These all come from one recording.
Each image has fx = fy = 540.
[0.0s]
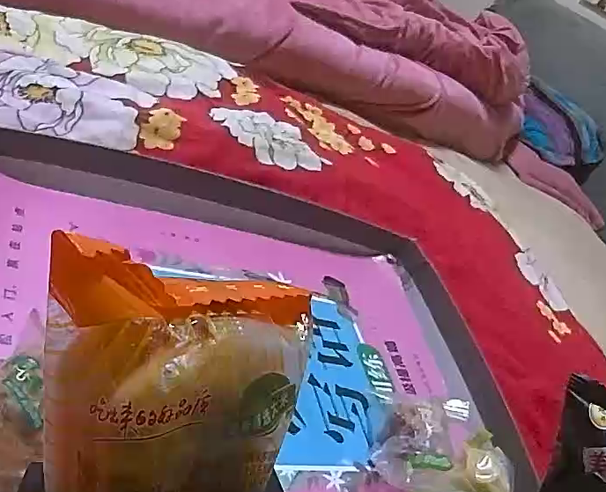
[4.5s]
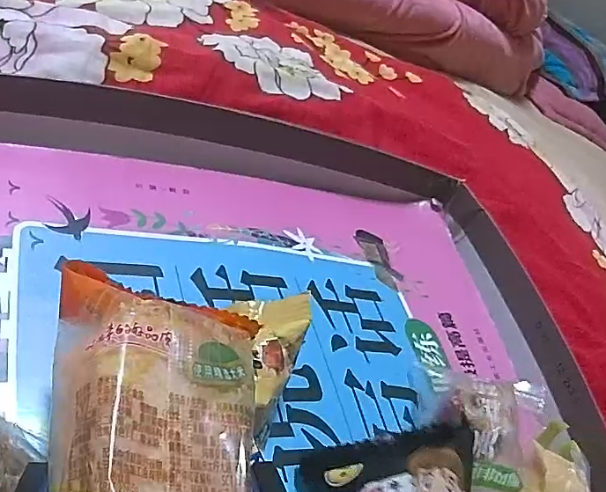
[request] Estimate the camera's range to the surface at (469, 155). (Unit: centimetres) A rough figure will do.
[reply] 41 cm
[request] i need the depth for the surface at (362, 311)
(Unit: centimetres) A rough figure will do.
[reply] 23 cm
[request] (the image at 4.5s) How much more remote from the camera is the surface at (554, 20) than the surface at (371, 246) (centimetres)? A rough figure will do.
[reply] 119 cm
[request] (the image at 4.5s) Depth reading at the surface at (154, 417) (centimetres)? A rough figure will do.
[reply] 10 cm
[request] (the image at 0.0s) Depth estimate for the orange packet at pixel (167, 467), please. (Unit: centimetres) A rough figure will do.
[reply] 8 cm
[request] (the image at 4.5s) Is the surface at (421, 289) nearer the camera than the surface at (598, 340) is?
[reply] yep
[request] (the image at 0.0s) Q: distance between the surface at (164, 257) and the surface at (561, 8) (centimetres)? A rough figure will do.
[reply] 219 cm
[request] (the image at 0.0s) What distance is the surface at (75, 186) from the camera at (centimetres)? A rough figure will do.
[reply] 29 cm
